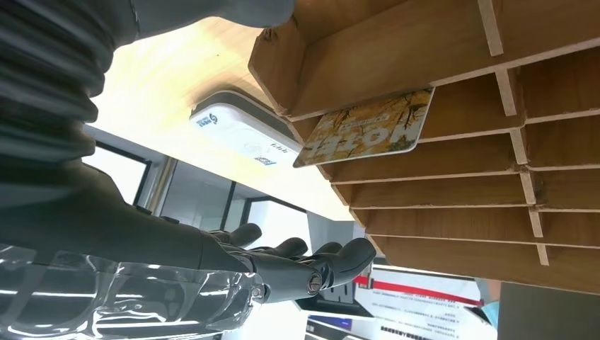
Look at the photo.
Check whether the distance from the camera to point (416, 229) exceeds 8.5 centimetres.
Yes
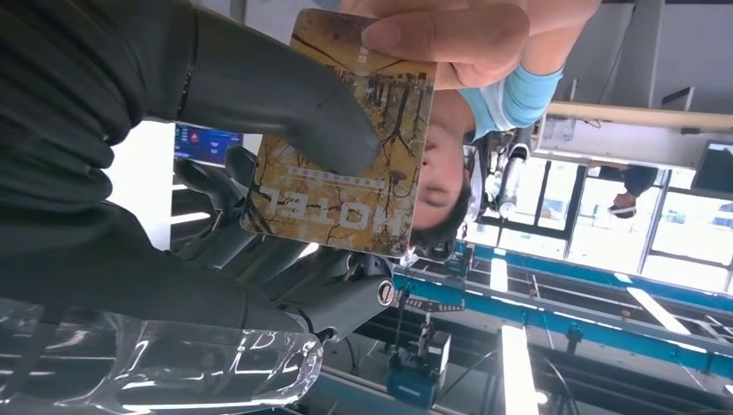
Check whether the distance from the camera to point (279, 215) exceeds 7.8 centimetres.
Yes
